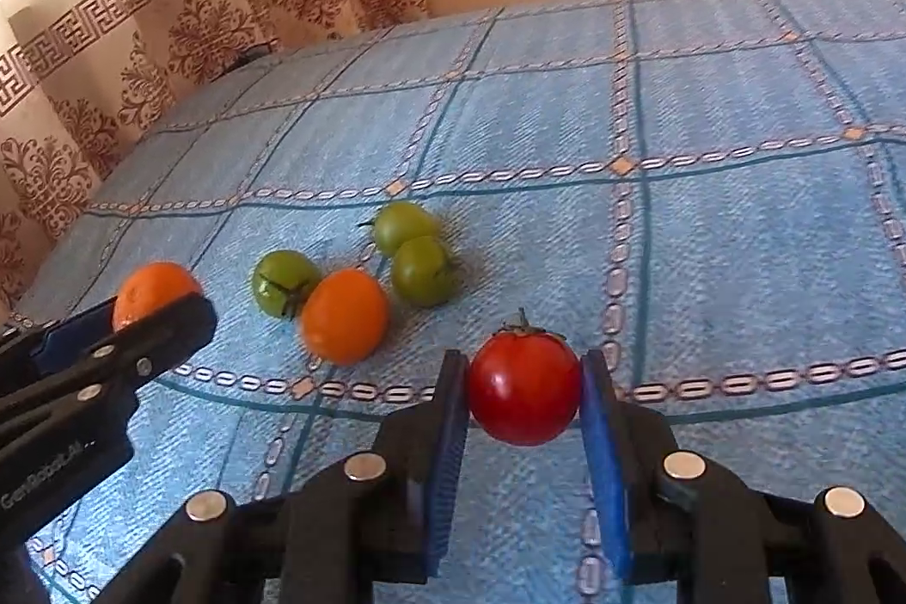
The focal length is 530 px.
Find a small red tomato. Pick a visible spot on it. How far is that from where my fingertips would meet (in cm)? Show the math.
Where the fingertips would meet: at (524, 381), depth ≈ 12.9 cm
Small red tomato: at (523, 376), depth ≈ 11.1 cm
Ahead = object depth - fingertip depth = 11.1 - 12.9 = -1.8 cm
Right of the fingertips ≈ 0.0 cm
Down from the fingertips ≈ -0.6 cm
Distance = sqrt(ahead^2 + right^2 + down^2) = sqrt((-1.8)^2 + 0.0^2 + (-0.6)^2) = 1.9 cm
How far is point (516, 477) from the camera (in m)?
0.163
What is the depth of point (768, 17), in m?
0.355
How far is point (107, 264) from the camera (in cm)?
31.0
